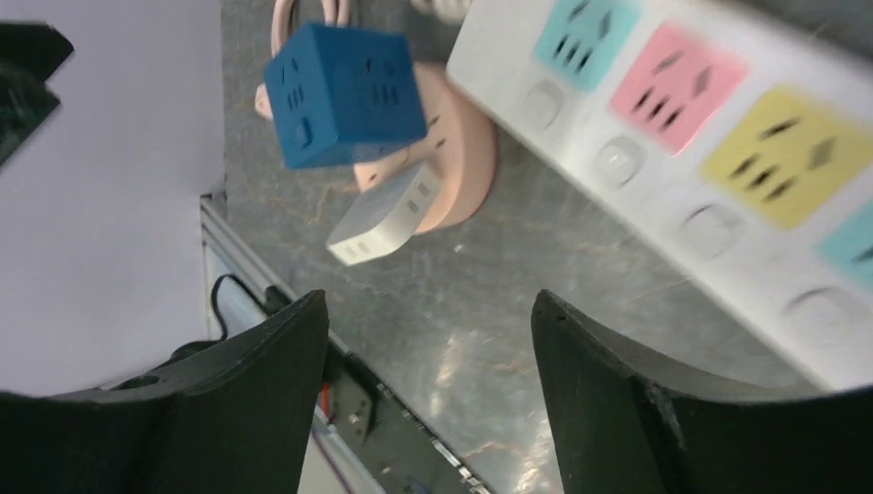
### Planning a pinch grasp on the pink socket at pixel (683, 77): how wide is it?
3.3 cm.

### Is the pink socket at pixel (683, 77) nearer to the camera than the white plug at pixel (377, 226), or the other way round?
The pink socket.

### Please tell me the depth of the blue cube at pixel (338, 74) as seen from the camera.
21.0 cm.

